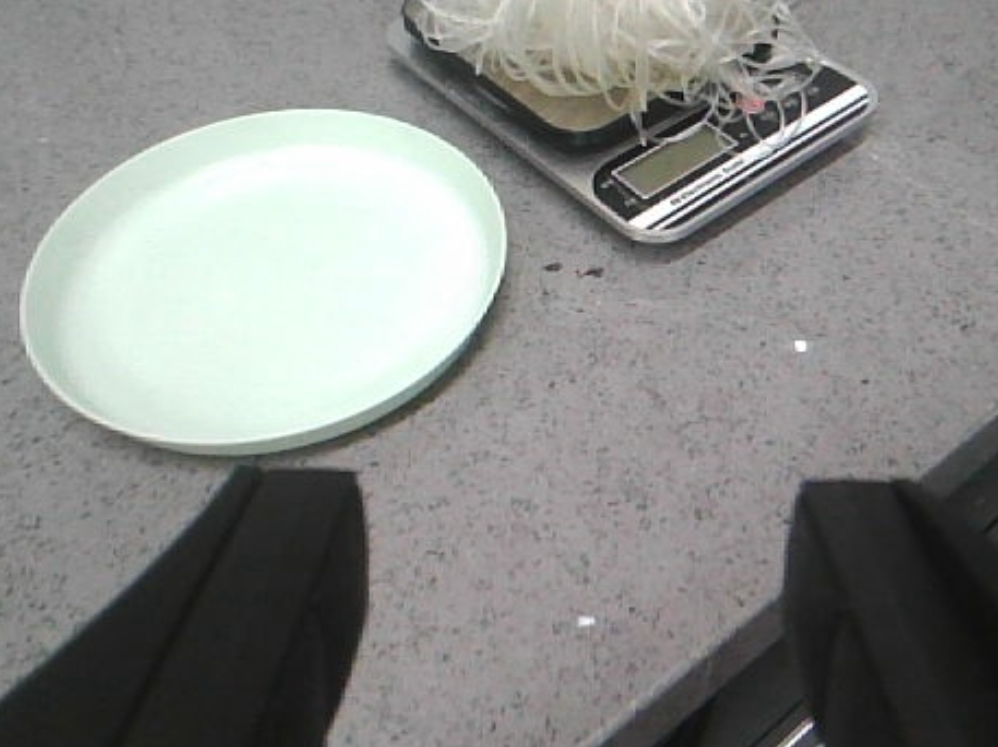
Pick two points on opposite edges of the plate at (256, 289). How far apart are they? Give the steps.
Real size: about 18.0 cm
Opposite edges: (24, 342), (503, 223)
Size in pixels = sqrt((503 - 24)^2 + (342 - 223)^2) = 494 px
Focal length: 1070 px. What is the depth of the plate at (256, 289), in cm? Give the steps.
Distance = focal length * real size / size in pixels = 1070 * 18.0 / 494 = 39.0 cm
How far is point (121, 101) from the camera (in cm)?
52.6
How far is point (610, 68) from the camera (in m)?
0.456
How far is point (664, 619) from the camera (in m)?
0.331
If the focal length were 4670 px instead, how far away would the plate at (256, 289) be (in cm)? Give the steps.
Distance = focal length * real size / size in pixels = 4670 * 18.0 / 494 = 170.2 cm
